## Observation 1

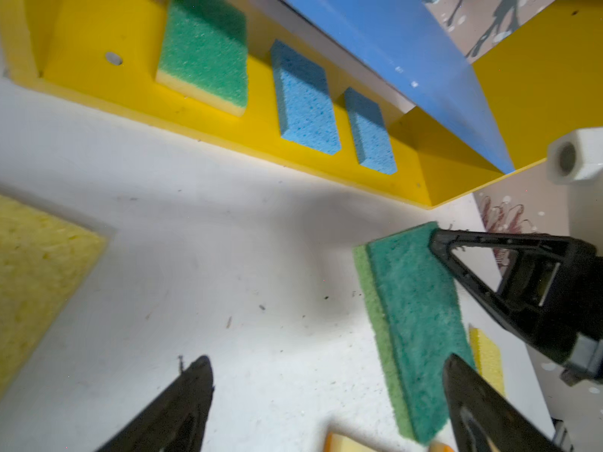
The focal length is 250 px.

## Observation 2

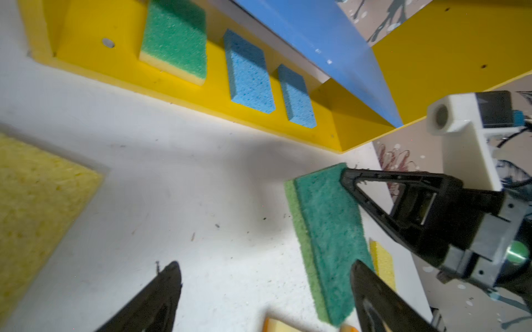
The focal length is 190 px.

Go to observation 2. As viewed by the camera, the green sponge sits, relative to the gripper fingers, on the left.
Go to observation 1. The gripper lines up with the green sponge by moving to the left.
